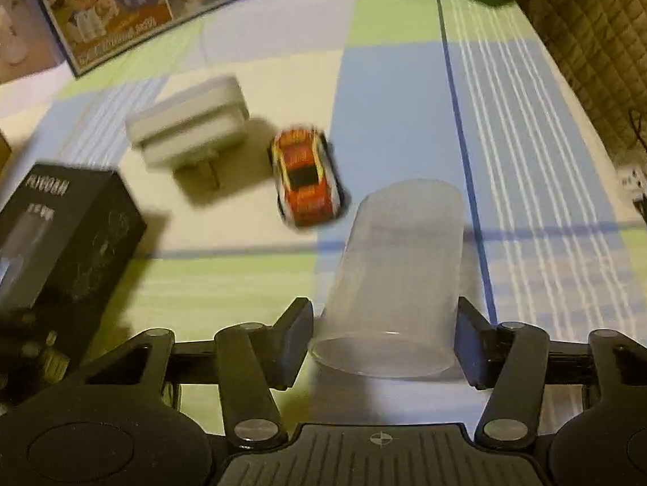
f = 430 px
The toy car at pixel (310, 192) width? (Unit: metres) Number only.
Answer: 0.030
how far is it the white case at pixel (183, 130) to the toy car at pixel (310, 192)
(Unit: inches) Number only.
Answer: 2.8
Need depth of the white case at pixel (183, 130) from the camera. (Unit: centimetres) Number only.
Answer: 18.9
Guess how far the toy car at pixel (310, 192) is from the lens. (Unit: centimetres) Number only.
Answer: 19.6
